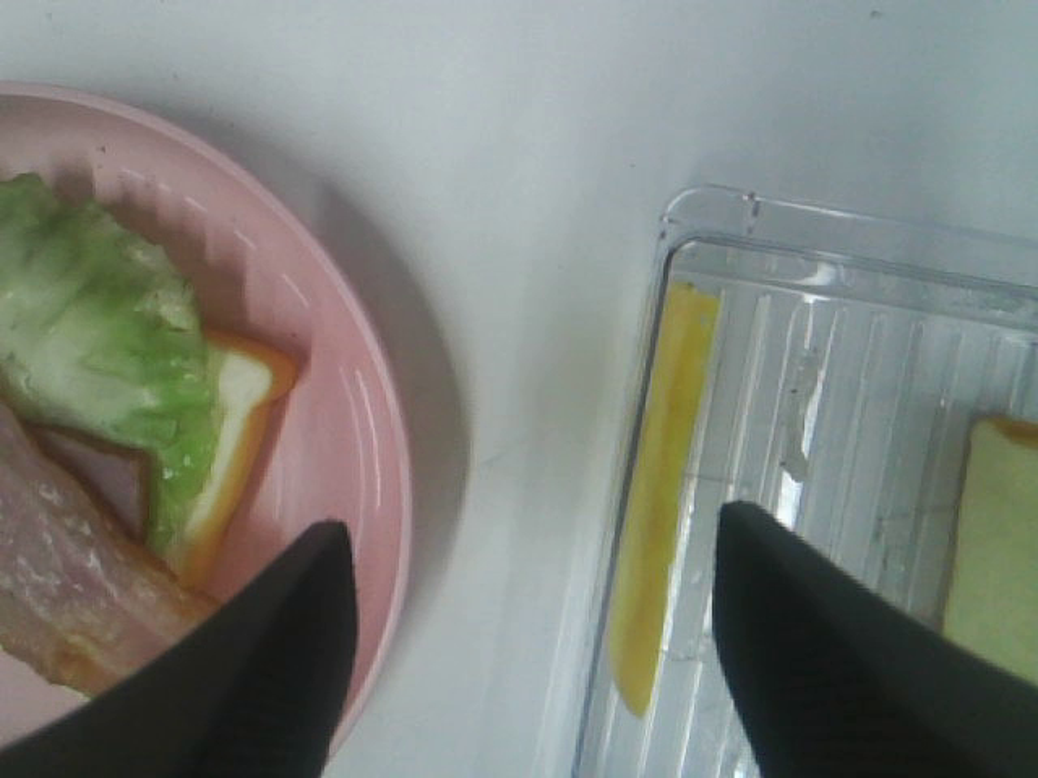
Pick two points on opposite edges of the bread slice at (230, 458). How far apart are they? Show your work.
Real size ≈ 6.7 cm
Edge pixels: (210, 571), (253, 340)
Size in the image = √((253 − 210)² + (571 − 340)²) = 235 px
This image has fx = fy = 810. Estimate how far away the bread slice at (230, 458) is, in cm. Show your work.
Depth = focal length × real size / size in the image = 810 × 6.7 / 235 = 23.1 cm
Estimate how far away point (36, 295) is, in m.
0.210
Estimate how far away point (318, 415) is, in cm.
23.0
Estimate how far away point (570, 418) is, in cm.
23.7
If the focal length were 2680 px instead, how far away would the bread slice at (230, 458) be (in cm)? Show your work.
Depth = focal length × real size / size in the image = 2680 × 6.7 / 235 = 76.4 cm
